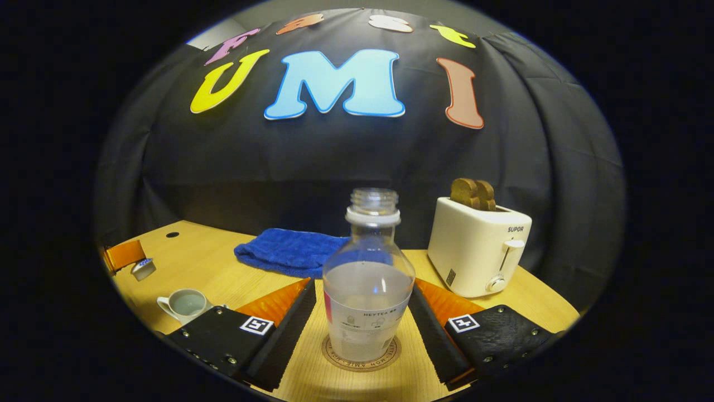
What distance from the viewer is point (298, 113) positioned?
357 millimetres

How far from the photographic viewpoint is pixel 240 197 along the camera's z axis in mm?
412

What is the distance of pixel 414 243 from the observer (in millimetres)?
438

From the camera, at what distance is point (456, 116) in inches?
14.74

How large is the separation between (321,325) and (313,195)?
12.19 inches

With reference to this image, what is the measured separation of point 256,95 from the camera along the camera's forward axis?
1.113ft

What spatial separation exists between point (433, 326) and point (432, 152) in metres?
0.41

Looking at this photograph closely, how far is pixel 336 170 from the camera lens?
39.1 cm

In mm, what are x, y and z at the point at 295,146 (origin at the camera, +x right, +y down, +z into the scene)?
(-146, -157, 376)

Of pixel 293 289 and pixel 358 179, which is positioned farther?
pixel 358 179

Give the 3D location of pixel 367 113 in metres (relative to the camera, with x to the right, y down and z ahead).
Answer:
(0.022, -0.246, 0.365)

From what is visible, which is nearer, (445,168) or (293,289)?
(293,289)

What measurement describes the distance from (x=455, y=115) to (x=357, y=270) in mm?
502

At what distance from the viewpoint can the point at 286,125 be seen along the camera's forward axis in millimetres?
364

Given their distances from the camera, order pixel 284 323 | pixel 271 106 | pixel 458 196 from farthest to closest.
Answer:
1. pixel 271 106
2. pixel 458 196
3. pixel 284 323

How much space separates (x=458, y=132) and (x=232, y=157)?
0.61 m

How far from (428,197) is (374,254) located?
0.36 metres

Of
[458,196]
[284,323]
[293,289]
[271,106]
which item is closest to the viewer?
[284,323]

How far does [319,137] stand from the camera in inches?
14.68

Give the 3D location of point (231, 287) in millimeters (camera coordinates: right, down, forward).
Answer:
(-217, 160, 216)

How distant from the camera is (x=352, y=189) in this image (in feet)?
1.32

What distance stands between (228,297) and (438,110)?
2.102 ft

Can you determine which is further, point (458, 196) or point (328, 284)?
point (458, 196)
